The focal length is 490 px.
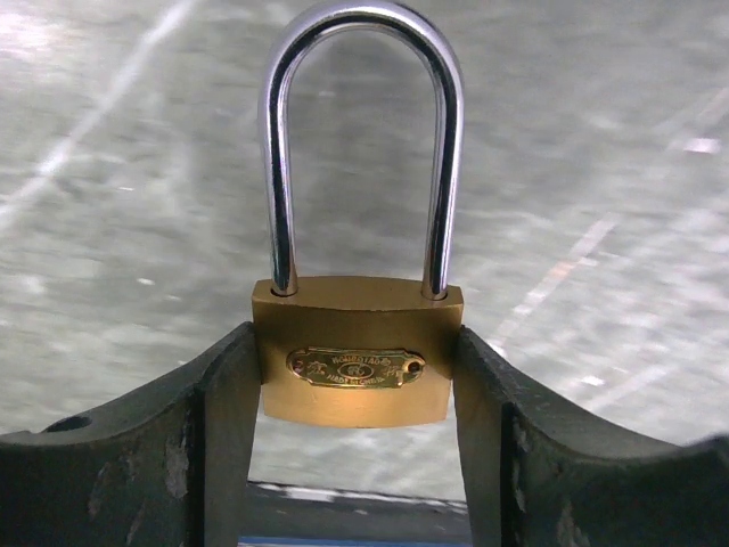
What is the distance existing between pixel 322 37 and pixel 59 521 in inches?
3.68

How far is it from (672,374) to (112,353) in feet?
0.973

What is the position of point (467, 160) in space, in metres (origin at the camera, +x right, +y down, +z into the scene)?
(0.035, -0.038, 0.165)

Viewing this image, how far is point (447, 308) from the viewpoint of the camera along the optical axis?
131 mm

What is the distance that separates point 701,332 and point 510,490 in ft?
0.797

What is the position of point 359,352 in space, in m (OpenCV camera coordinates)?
(-0.001, 0.021, 0.134)

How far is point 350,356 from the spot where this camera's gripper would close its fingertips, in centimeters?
1.6

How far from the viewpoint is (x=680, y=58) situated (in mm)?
155

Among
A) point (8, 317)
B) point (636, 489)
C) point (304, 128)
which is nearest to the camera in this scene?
point (636, 489)

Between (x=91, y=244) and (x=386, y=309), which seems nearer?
(x=386, y=309)

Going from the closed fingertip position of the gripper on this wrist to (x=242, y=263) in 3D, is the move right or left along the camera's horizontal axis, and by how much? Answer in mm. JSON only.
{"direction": "left", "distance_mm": 42}

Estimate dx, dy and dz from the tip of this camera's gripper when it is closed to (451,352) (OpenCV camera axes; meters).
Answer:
(0.025, 0.004, -0.012)

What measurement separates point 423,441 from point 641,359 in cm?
13.0

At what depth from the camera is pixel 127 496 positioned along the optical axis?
63mm

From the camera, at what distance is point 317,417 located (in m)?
0.144

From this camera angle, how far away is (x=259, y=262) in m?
0.176

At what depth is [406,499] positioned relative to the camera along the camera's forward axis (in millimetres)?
321

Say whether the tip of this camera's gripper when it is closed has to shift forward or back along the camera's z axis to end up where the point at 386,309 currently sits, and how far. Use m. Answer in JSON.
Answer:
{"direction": "back", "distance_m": 0.021}

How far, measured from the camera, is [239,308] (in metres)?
0.188

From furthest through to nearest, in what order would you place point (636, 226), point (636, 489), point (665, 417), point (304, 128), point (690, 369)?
point (665, 417), point (690, 369), point (636, 226), point (304, 128), point (636, 489)

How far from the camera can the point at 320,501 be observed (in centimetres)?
29.9

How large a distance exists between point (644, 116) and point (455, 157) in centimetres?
9.5

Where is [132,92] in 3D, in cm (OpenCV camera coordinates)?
(-6.2, -4.8, 13.3)

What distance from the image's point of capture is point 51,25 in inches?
4.72

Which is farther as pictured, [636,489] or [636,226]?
[636,226]

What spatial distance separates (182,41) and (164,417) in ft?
0.316

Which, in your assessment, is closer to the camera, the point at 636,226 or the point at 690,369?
the point at 636,226
